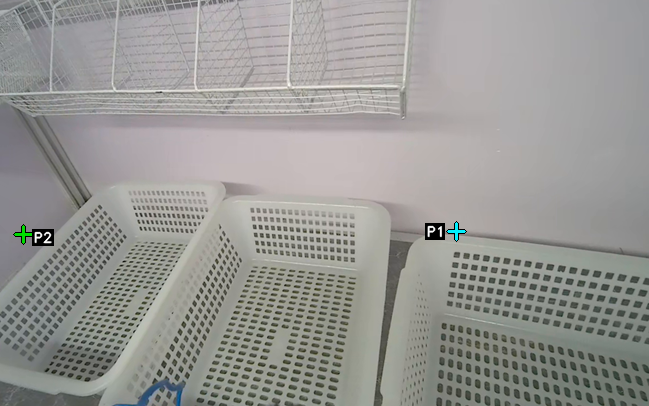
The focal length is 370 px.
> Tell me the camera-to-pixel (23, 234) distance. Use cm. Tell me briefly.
The depth is 70.7 centimeters.
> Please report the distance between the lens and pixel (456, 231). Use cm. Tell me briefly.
About 62.5 centimeters from the camera.
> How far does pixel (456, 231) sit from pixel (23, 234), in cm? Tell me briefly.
Around 84.7 centimeters.
